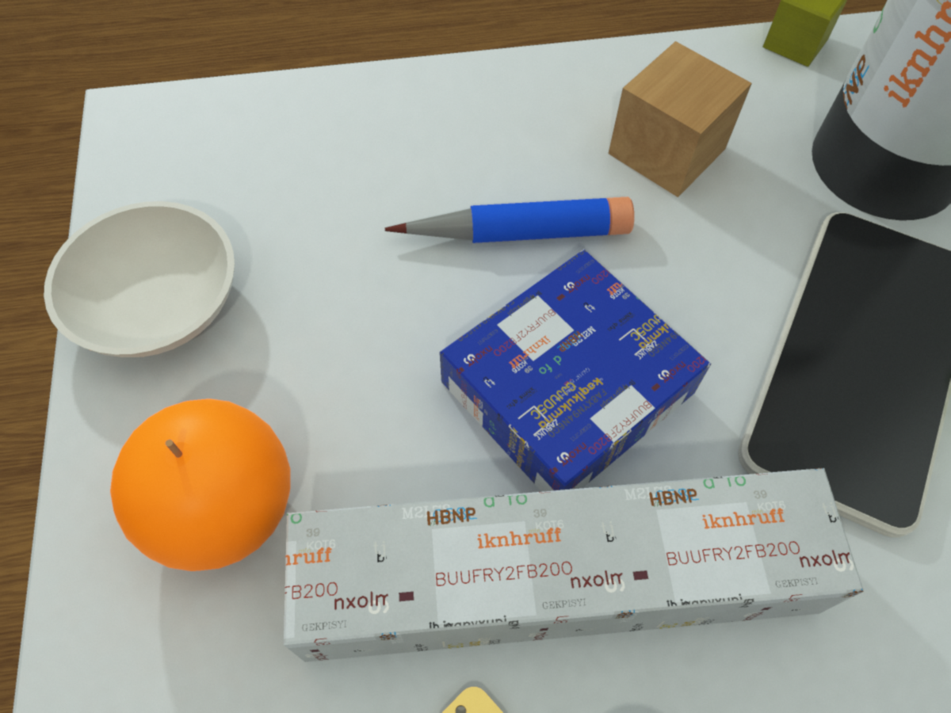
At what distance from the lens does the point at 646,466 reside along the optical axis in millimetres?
331

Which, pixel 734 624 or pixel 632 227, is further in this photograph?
pixel 632 227

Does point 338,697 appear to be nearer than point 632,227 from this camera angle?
Yes

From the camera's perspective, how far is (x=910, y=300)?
363 millimetres

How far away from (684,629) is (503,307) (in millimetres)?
146

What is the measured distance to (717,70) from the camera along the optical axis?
0.383 metres

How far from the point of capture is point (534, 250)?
38.5cm

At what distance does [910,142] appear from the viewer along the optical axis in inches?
14.00

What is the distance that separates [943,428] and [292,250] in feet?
1.005

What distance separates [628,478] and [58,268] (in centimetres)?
26.5

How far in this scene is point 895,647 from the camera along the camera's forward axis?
0.297 meters

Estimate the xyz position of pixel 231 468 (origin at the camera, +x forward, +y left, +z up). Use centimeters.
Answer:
(27.1, 8.4, -3.9)

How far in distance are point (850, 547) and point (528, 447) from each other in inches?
5.39

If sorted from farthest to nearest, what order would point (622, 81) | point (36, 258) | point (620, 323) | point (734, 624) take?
point (36, 258) → point (622, 81) → point (620, 323) → point (734, 624)

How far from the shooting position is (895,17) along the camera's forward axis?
0.335m

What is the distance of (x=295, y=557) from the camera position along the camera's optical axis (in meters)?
0.271

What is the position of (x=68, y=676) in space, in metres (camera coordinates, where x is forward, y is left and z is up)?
(0.289, 0.149, -0.118)
